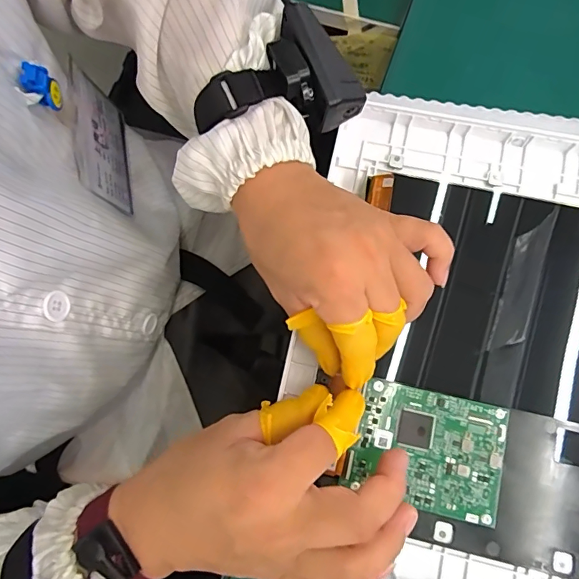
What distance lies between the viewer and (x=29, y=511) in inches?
10.85

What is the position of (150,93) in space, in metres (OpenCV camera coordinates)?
(-0.090, -0.128, 0.286)

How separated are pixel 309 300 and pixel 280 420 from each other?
0.08 meters

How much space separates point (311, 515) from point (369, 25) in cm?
38.2

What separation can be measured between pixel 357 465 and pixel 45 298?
21.9 centimetres

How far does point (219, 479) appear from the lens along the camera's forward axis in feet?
0.70

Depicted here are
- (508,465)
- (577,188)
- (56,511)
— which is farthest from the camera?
(577,188)

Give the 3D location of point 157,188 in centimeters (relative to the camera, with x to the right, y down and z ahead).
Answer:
(-12.2, -9.4, 40.7)

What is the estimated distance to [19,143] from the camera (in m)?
0.25

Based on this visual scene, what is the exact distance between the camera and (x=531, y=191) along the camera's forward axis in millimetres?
308

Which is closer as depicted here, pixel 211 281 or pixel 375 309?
pixel 375 309

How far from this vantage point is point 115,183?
34.3 centimetres

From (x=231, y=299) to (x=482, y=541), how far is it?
34.2 cm

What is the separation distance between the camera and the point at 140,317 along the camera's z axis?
0.36 m

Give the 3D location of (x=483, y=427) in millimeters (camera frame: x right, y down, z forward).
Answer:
(119, 85, 270)

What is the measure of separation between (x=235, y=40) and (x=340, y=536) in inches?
10.77

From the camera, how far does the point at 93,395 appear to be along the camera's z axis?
32.6 cm

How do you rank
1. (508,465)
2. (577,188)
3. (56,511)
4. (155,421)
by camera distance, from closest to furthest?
(56,511) → (508,465) → (577,188) → (155,421)

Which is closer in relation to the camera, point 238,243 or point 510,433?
point 510,433

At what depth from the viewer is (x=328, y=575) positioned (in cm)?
21.0

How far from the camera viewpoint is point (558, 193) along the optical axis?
0.31 metres

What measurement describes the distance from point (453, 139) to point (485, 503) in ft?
0.80
